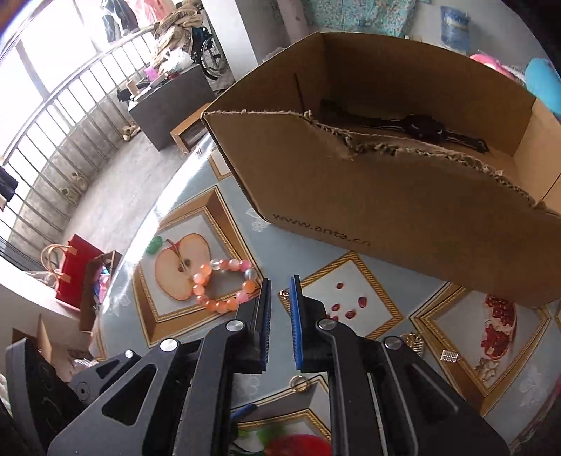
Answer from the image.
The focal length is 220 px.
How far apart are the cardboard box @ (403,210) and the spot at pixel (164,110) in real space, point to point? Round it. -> 149 centimeters
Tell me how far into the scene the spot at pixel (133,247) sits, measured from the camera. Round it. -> 22 centimeters
